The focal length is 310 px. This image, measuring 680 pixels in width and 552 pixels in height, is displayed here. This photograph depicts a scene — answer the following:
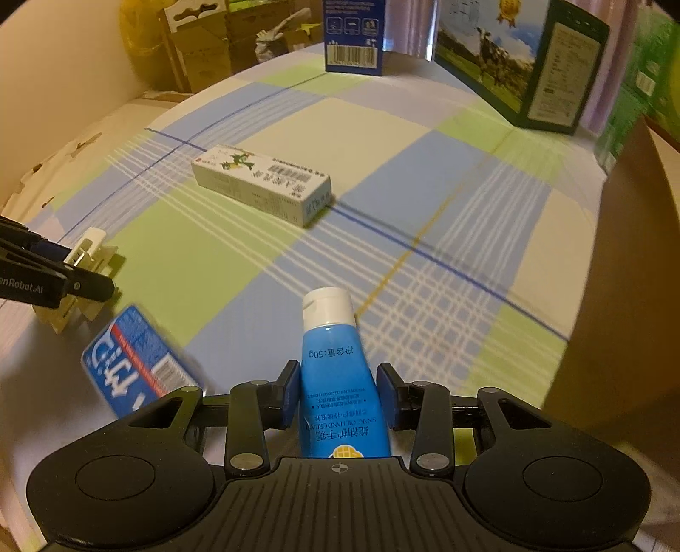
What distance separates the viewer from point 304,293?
188 millimetres

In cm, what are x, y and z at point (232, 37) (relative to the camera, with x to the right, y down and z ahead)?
(-33.6, -80.6, 71.8)

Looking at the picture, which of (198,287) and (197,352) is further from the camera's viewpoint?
(198,287)

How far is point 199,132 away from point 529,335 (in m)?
0.371

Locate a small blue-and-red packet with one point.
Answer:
(131,361)

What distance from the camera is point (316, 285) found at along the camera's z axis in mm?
191

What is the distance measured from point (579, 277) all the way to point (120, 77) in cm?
170.0

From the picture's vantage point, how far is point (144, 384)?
0.397ft

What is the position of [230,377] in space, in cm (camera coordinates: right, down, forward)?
(-5.8, 4.5, 15.9)

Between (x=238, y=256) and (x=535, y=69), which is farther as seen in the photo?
(x=535, y=69)

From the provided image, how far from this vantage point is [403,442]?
0.127 meters

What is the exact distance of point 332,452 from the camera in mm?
104

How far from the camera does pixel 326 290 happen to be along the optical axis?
17.1 centimetres

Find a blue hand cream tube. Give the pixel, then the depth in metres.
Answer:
(335, 374), 0.125 metres

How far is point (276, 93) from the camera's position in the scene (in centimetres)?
35.2

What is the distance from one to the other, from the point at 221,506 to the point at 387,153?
0.287m

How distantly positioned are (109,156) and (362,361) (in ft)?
1.314

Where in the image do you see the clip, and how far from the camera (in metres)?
(86, 259), 0.166 metres

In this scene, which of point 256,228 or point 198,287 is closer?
point 198,287

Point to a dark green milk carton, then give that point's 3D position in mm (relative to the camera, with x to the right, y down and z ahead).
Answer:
[522, 63], at (218, -271, 255)

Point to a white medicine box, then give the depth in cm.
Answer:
(261,184), 21.0 cm

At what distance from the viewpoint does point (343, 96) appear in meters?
0.341

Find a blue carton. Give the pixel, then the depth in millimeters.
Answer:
[355,38], 336 millimeters
